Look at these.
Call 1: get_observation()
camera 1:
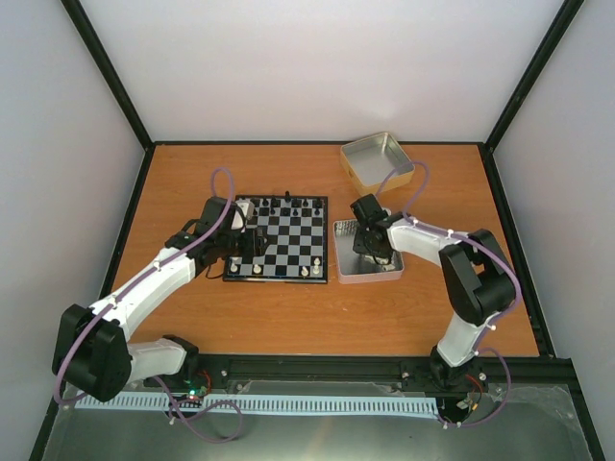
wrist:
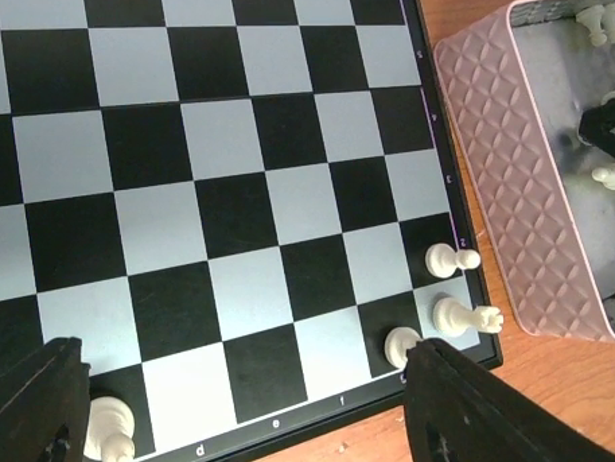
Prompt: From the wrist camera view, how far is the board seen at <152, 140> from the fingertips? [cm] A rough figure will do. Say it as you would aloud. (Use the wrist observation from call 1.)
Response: thirteen centimetres

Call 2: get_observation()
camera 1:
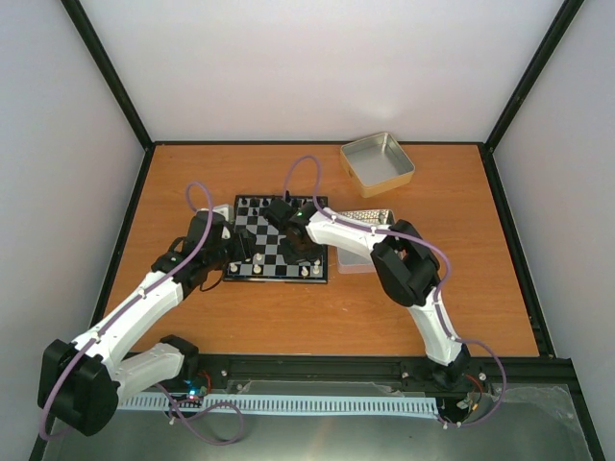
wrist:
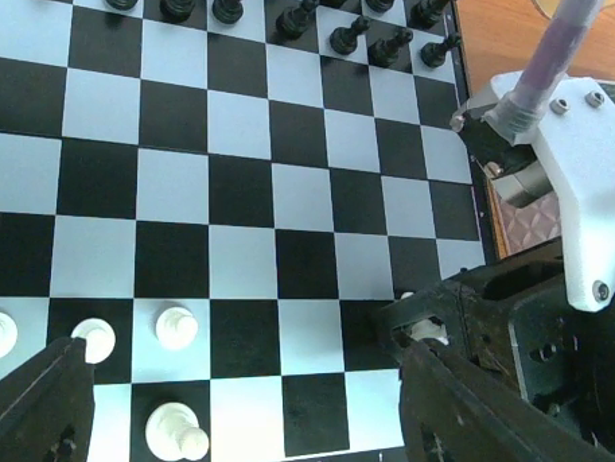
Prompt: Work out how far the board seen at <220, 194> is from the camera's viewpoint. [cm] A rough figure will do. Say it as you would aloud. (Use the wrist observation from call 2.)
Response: twenty-three centimetres

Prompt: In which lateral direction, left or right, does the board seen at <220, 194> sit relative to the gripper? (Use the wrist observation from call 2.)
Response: left

